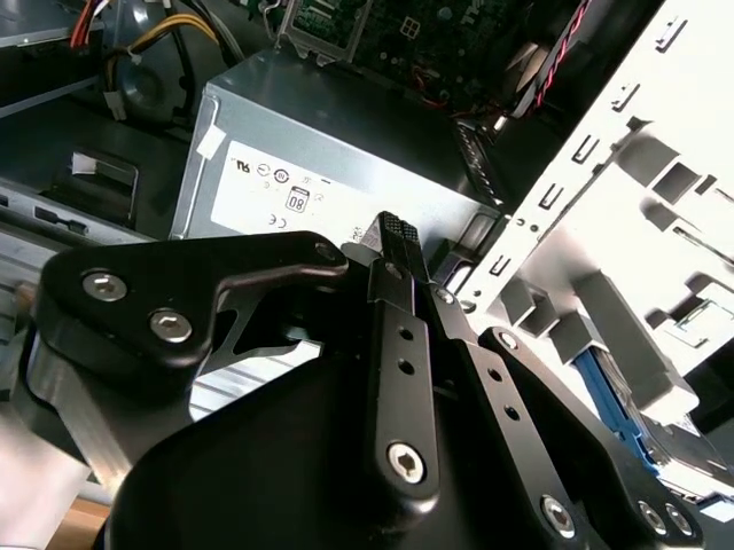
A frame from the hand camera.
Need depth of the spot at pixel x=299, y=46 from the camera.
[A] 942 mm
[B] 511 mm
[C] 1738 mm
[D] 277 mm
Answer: [D] 277 mm
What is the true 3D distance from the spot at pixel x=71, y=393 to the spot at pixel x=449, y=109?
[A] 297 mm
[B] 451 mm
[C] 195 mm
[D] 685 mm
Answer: [A] 297 mm
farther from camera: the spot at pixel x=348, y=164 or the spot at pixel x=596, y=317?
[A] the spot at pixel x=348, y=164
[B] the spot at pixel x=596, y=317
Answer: [B] the spot at pixel x=596, y=317
